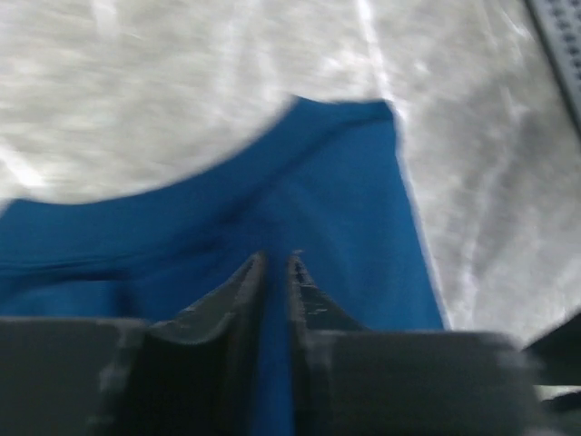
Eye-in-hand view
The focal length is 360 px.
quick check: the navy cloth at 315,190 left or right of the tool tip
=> right
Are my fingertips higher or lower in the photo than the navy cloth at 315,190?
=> lower
